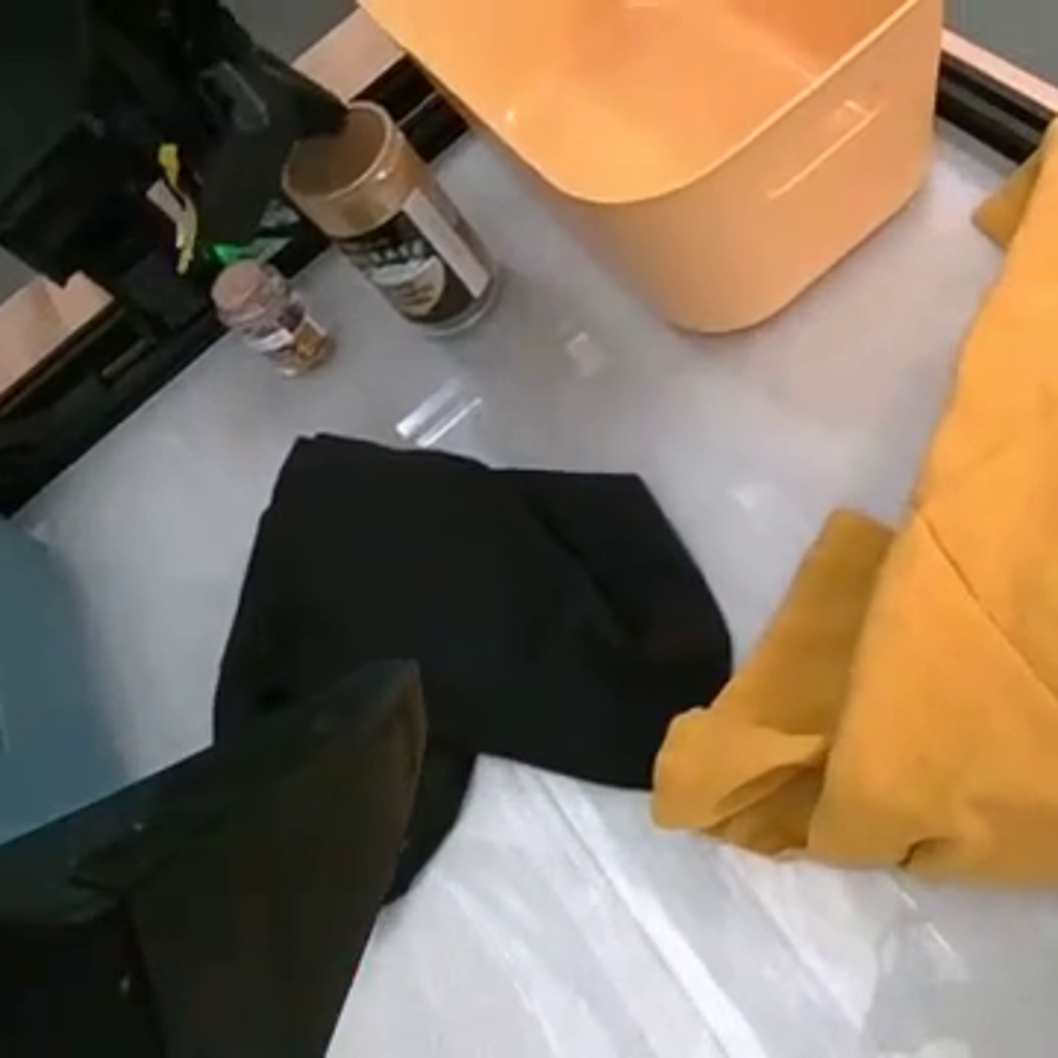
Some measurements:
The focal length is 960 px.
smaller jar pixel:
column 277, row 318
